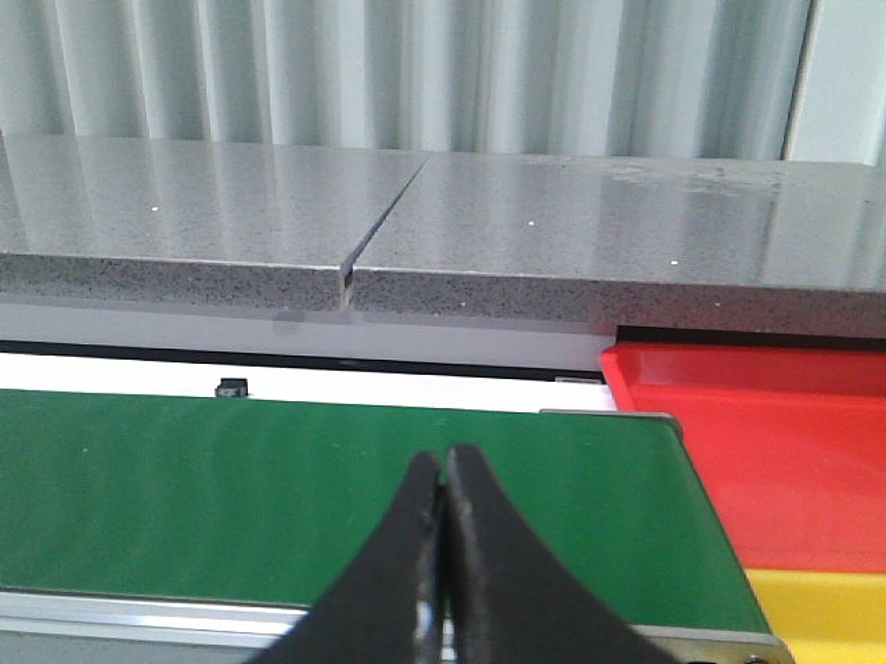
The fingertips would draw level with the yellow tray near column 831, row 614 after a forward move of 6.2 in.
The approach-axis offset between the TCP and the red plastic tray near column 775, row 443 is 12.9 in.
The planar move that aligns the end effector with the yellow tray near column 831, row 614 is 7.1 in right and 6.9 in down.
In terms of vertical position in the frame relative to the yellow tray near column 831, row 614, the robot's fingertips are further up.
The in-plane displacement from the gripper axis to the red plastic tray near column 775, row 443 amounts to 9.2 in right and 7.2 in down.
